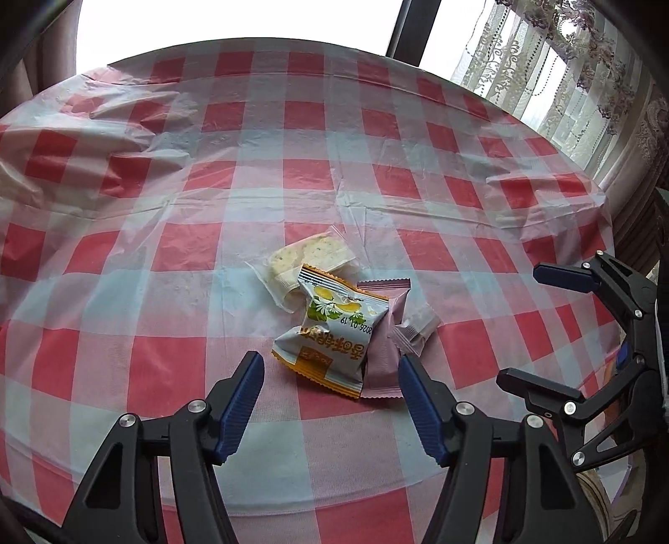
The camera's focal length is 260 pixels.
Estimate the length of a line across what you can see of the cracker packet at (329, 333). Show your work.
Physical size ≈ 6.5 cm
Opposite edges: (312, 380), (348, 283)
Size in the image = √((348 - 312)² + (380 - 283)²) = 103 px
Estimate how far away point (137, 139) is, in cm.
21.2
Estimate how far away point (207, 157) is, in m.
0.259
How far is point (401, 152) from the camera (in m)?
0.315
